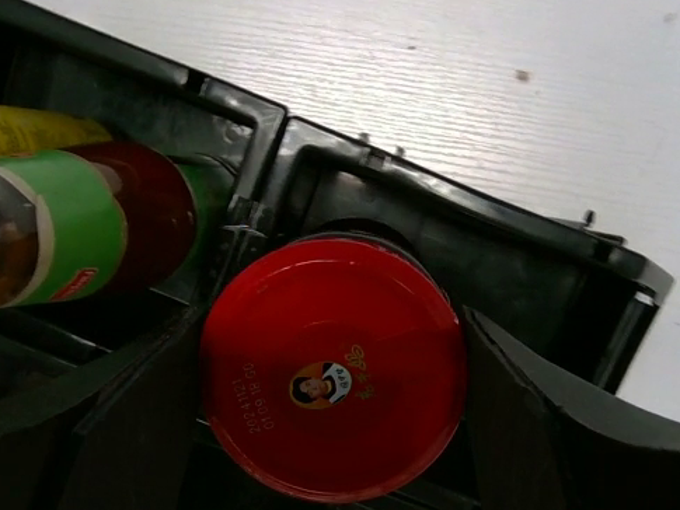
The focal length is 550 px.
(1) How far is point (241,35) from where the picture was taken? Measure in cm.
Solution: Somewhere near 27.2 cm.
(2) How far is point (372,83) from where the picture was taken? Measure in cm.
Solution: Somewhere near 27.1 cm.
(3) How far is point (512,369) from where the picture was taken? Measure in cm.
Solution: Somewhere near 9.7 cm.
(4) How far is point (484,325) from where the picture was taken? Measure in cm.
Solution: Somewhere near 12.4 cm.
